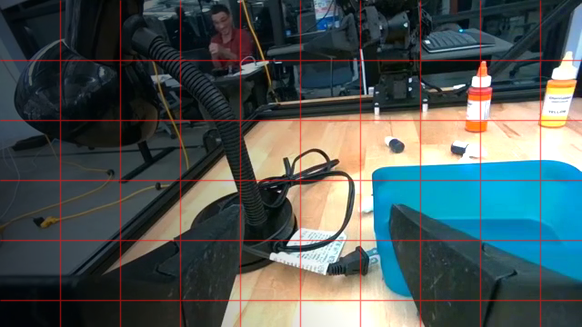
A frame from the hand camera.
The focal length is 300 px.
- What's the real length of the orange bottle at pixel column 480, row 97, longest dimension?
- 12.1 centimeters
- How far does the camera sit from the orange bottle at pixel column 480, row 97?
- 50.3 centimeters
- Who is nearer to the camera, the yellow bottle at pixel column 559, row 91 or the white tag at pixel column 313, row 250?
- the white tag
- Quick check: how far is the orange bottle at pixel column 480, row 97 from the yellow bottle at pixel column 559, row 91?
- 11.4 centimeters
